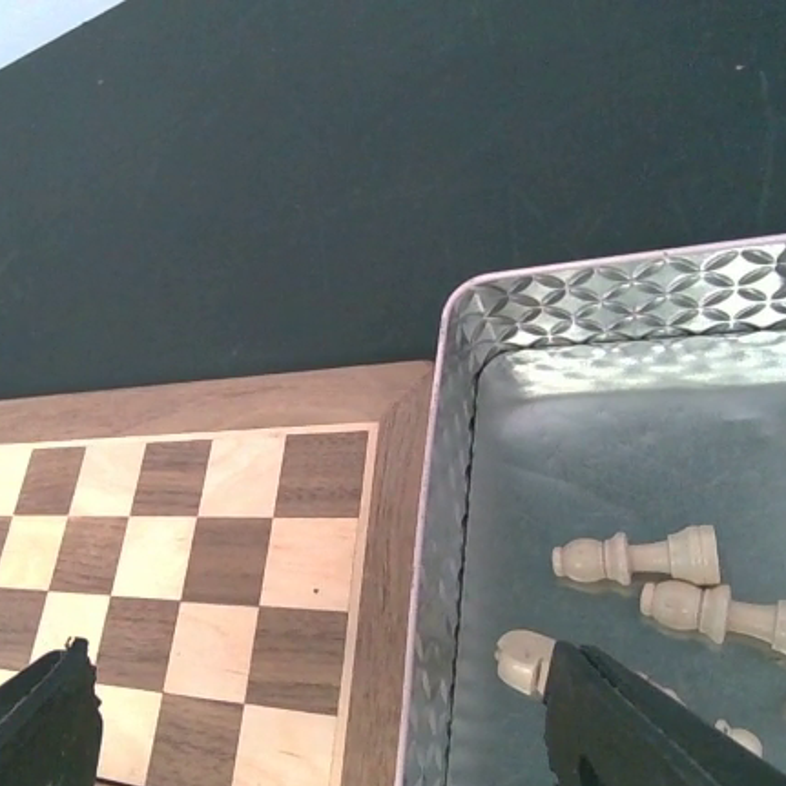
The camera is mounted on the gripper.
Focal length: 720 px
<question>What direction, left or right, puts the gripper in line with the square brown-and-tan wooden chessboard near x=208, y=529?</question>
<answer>left</answer>
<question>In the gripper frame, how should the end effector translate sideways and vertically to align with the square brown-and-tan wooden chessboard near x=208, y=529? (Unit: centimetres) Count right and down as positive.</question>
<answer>(-3.7, 6.4)</answer>
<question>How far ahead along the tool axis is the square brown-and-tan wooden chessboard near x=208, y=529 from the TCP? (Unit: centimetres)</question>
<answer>13.6</answer>
